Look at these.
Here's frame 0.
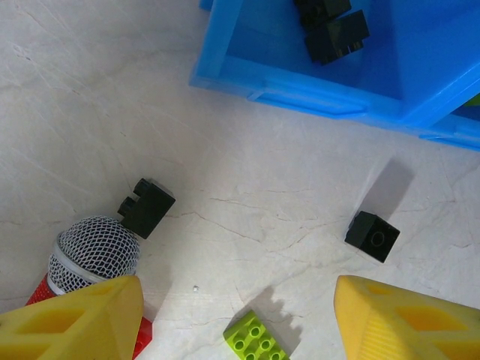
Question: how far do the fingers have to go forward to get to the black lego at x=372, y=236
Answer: 131 mm

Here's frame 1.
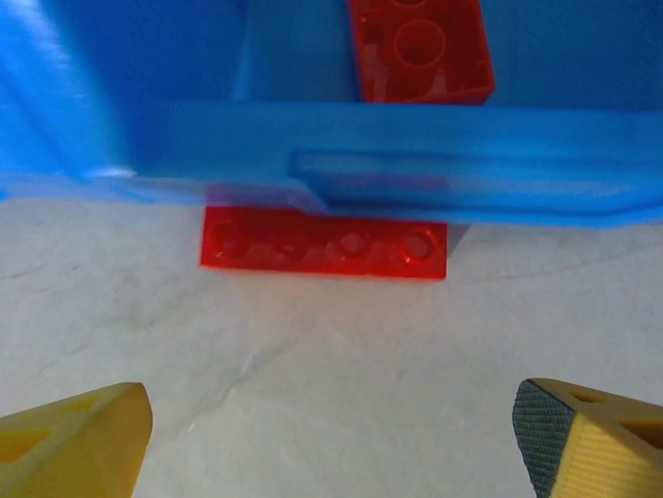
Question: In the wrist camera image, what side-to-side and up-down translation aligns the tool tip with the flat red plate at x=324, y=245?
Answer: 2 mm left; 28 mm up

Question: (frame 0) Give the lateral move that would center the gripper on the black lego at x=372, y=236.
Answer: 114 mm right

